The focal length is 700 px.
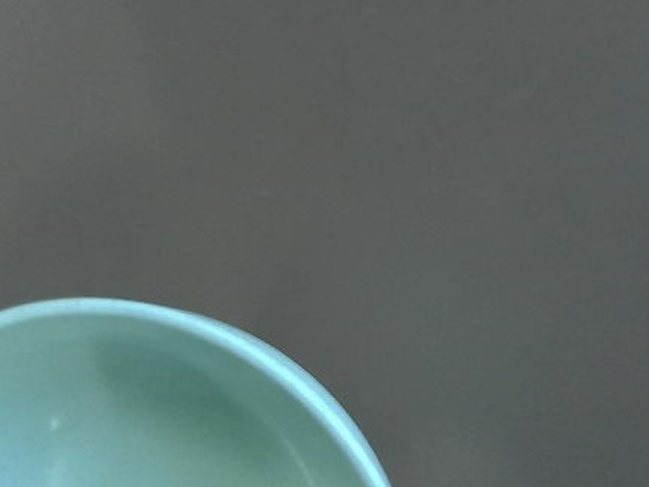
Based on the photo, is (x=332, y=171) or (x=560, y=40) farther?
(x=332, y=171)

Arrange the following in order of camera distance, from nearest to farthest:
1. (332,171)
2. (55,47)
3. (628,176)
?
(628,176) < (332,171) < (55,47)

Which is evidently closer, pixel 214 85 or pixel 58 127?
pixel 214 85

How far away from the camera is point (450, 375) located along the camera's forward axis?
19.9cm

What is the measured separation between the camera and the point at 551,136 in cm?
18.5

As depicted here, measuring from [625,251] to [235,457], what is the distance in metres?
0.118

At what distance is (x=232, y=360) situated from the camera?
190 mm

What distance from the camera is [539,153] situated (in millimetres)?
186

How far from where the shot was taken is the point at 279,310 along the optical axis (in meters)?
0.215

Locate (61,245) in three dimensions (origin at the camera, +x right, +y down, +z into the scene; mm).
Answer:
(-89, 1, 240)

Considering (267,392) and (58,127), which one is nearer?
(267,392)

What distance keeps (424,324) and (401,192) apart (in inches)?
1.51

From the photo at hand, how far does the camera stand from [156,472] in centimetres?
19.3

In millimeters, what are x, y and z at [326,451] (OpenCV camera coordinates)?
(0, 57, 194)

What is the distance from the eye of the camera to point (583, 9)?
179 mm

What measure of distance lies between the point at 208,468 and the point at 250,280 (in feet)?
0.183

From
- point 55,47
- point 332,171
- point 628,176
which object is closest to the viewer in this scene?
point 628,176

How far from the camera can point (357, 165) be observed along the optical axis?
0.666 ft

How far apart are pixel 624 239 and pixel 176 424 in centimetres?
12.9

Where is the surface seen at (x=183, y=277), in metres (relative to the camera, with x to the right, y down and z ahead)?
(-0.045, 0.011, 0.225)

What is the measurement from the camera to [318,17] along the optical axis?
0.203 m

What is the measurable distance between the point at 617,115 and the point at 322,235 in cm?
8.8

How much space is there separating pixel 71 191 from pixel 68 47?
0.156ft
